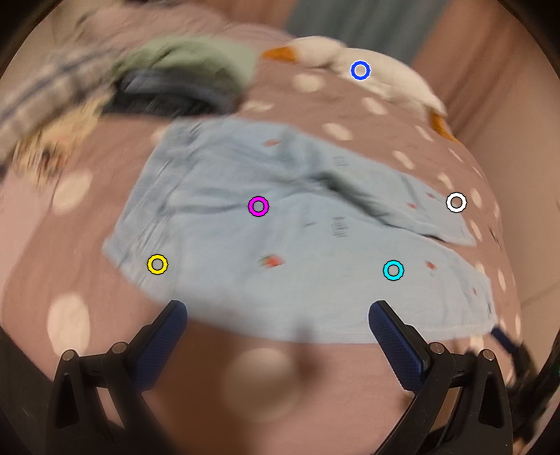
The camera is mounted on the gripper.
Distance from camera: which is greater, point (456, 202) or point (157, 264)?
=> point (456, 202)
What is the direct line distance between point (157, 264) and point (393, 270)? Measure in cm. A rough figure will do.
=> 28 cm
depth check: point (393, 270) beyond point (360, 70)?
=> no
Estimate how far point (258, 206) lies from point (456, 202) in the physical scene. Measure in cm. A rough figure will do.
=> 57 cm
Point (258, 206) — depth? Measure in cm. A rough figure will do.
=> 24 cm
